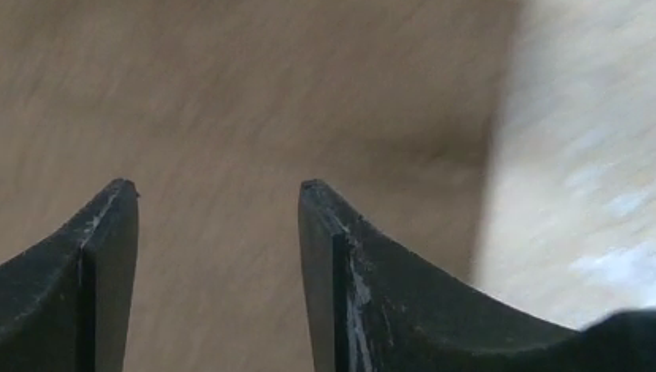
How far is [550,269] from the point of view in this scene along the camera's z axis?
9.46 inches

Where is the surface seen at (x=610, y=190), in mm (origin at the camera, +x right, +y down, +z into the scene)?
(89, 1, 236)

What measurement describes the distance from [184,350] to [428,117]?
0.117 m

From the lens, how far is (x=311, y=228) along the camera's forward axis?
5.40 inches

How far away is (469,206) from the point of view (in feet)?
0.778

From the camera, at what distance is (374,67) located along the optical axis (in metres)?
0.230

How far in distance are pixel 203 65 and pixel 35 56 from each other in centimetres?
6.2

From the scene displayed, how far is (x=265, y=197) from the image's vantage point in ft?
0.776

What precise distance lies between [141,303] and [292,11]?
0.115m

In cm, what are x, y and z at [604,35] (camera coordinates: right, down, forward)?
(8.6, -4.8, 22.8)

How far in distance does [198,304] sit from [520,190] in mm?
115

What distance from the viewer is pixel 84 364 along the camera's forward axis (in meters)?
0.091

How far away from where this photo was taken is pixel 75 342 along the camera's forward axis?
8.7 centimetres

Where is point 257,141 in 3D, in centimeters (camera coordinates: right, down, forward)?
(-2.4, -1.5, 23.4)

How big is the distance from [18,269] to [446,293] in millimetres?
57

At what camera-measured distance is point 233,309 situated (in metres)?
0.242

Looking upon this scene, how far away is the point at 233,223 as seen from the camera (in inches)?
9.38

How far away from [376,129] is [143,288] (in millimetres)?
99
